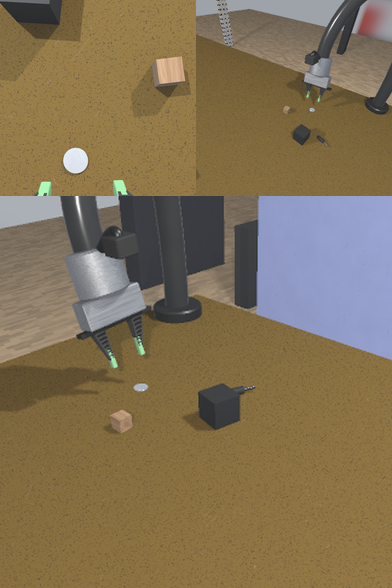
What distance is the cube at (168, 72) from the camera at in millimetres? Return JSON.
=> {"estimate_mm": 181}
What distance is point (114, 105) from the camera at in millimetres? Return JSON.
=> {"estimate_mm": 199}
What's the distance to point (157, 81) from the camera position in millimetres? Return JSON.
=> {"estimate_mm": 185}
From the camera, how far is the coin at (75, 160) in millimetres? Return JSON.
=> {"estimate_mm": 194}
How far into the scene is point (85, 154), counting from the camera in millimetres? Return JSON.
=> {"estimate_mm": 194}
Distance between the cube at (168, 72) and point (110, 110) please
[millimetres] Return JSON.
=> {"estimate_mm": 54}
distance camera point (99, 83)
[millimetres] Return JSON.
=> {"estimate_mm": 201}
